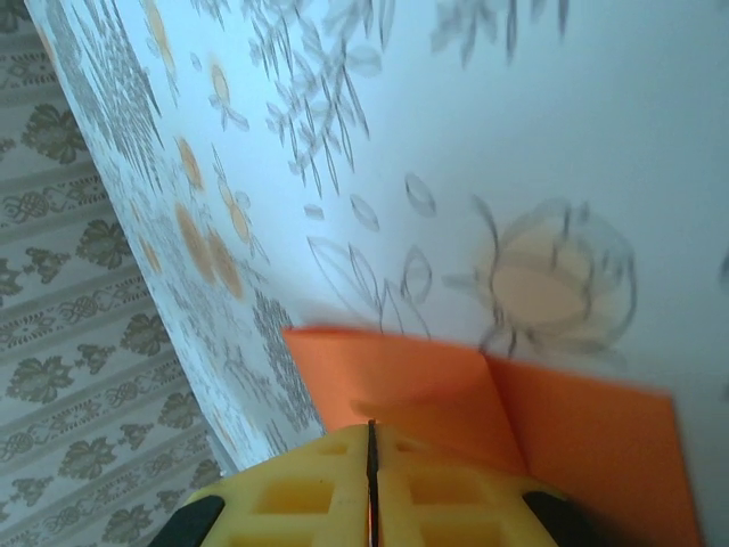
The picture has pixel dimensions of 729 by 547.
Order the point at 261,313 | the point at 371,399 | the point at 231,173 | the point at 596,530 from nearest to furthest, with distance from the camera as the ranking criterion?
the point at 596,530
the point at 371,399
the point at 231,173
the point at 261,313

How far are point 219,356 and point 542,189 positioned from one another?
26.4cm

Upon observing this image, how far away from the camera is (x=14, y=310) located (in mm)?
538

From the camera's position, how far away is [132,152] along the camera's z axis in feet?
0.805

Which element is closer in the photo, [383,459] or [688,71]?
[688,71]

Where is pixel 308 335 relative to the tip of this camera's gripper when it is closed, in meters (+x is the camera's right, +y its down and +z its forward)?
(-0.017, -0.019, 0.024)

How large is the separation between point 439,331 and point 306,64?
0.049 metres

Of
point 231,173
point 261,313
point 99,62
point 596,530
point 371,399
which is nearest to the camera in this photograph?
point 596,530

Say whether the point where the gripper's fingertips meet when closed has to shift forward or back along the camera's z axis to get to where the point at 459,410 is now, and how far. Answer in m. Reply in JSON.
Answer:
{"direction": "back", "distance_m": 0.020}

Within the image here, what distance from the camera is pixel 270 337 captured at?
0.160m

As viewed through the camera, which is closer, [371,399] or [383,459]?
[383,459]

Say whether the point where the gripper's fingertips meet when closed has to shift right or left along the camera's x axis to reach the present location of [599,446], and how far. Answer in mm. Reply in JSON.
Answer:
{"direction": "right", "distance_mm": 27}

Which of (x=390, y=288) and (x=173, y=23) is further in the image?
(x=173, y=23)

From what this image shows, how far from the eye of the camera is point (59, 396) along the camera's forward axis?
58.8cm

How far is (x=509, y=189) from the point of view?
0.050m

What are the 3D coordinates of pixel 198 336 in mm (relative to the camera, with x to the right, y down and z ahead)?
(-122, 46, 319)

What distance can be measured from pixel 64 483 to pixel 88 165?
442 millimetres

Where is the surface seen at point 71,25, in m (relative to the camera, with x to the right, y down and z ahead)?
(-0.166, -0.138, 0.246)

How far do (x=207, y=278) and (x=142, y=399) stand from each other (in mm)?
545

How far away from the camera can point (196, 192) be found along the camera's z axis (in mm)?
164

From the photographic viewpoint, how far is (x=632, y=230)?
0.133 ft

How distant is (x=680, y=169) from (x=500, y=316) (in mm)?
29

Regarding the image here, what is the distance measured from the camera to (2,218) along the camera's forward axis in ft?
1.676

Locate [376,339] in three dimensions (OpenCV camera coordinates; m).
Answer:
(0.002, 0.013, 0.088)

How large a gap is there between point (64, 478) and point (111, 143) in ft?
1.796

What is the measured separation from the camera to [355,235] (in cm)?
8.2

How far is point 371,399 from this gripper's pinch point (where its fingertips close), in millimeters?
9
